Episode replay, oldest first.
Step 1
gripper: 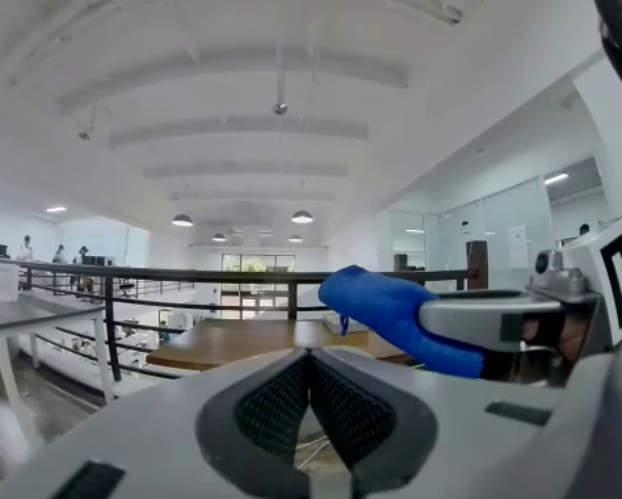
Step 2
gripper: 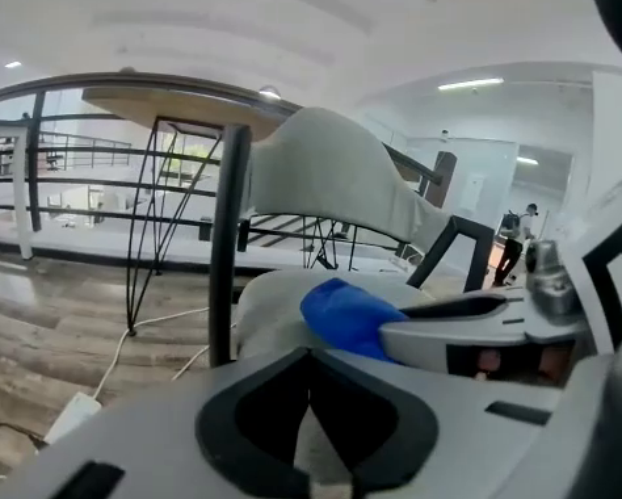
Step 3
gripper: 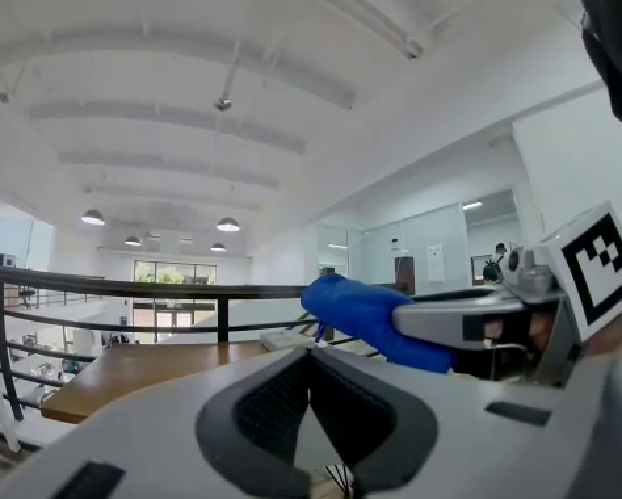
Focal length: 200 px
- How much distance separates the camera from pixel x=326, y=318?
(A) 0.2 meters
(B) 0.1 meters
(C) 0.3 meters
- A
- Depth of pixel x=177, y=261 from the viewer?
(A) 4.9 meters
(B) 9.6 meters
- A
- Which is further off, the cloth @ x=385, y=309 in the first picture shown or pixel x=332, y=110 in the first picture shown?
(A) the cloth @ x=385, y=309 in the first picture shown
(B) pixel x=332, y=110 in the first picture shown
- B
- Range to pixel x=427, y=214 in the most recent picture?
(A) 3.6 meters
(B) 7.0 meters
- A
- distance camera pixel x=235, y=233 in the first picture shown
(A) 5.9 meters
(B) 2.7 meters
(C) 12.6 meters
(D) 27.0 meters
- A
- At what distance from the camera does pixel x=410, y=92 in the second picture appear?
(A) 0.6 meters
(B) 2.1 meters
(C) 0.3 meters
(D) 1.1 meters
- B
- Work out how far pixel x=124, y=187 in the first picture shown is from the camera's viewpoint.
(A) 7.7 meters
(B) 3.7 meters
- B
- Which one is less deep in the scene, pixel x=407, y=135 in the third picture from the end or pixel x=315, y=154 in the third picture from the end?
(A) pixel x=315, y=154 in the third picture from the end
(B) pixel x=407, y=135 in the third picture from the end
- B
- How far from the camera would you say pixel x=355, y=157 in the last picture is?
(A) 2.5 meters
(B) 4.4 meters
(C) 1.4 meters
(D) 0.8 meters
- A
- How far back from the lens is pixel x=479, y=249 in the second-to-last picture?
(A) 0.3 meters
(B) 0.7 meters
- A
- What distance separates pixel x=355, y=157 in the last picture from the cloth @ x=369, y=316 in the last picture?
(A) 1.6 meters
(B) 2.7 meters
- B
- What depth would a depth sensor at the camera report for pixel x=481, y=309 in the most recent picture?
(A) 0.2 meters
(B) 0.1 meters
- B
